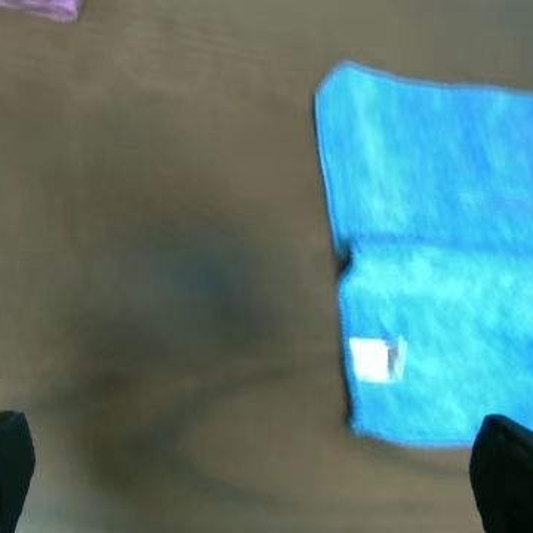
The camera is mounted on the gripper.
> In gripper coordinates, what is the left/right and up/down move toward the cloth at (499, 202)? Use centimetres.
18.5 to the right and 4.0 down
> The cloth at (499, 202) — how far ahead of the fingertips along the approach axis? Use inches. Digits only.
10.5
